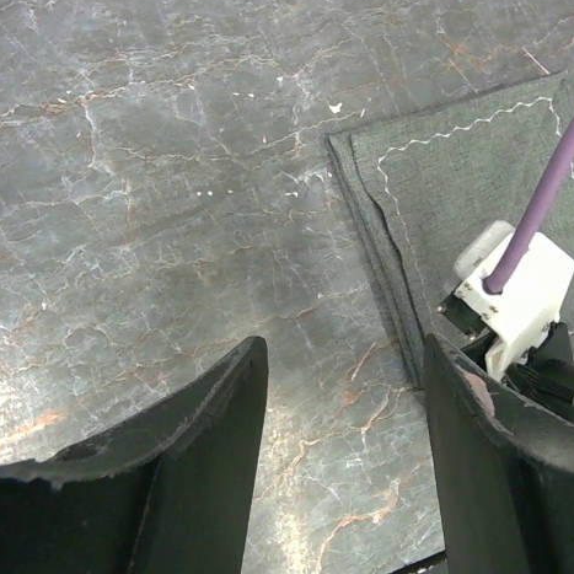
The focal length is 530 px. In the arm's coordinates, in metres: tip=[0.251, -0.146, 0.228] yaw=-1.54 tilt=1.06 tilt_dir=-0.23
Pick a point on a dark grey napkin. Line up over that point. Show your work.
Dark grey napkin: pixel (484, 187)
Spot straight below the gripper: (204, 345)
Error right in the image ≈ 0.230 m
Error up in the image ≈ 0.132 m
Image right, in the arm's axes = (cos(yaw), sin(yaw)) = (cos(-1.54), sin(-1.54)) = (0.031, -1.000)
Image up, in the arm's axes = (-sin(yaw), cos(yaw)) = (1.000, 0.031)
Move = error right × image right + error up × image up = 0.230 × (0.031, -1.000) + 0.132 × (1.000, 0.031) = (0.139, -0.226) m
Target = tip + move = (0.251, -0.146) + (0.139, -0.226) = (0.390, -0.372) m
Distance to move = √(0.139² + (-0.226)²) = 0.265 m
Lined up to begin with (within 0.02 m)? 0.265 ≥ 0.02, so no
